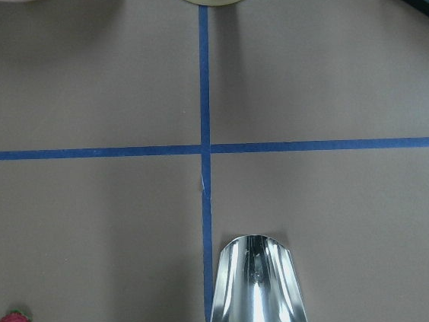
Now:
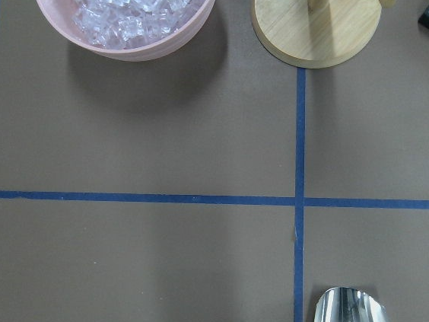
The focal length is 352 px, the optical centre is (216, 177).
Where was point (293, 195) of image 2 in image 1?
[199, 142]
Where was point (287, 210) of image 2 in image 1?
[194, 159]
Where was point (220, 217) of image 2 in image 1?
[124, 170]
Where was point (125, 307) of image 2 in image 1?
[29, 271]
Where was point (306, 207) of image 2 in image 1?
[213, 154]
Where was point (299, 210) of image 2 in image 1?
[205, 158]
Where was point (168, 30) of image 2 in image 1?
out of view
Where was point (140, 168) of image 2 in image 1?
[36, 122]
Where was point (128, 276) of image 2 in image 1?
[29, 238]
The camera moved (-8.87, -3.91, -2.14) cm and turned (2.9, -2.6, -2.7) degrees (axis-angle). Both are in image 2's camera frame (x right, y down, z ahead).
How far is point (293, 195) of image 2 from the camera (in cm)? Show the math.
Same point in image 1: (199, 142)
Lens distortion: small
Without the rotation = (199, 142) rotated by (-2.9, 2.6, 2.7) degrees = (216, 160)
Disparity in x = 216 - 293 = -77 px
Pixels from centre = 216 - 216 = 0 px
Depth = (focal length * move right - pixels from centre * move ahead) / disparity = (352 * (-8.87) - 0 * (-2.14)) / (-77) = (-3122.24 - 0) / (-77) = -3122.24 / (-77) = 40.5 cm
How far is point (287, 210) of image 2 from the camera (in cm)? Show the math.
Same point in image 1: (194, 159)
Lens distortion: small
Without the rotation = (194, 159) rotated by (-2.9, 2.6, 2.7) degrees = (210, 176)
Disparity in x = 210 - 287 = -77 px
Pixels from centre = 210 - 216 = -6 px
Depth = (focal length * move right - pixels from centre * move ahead) / disparity = (352 * (-8.87) - (-6) * (-2.14)) / (-77) = (-3122.24 - 12.84) / (-77) = -3135.08 / (-77) = 40.7 cm
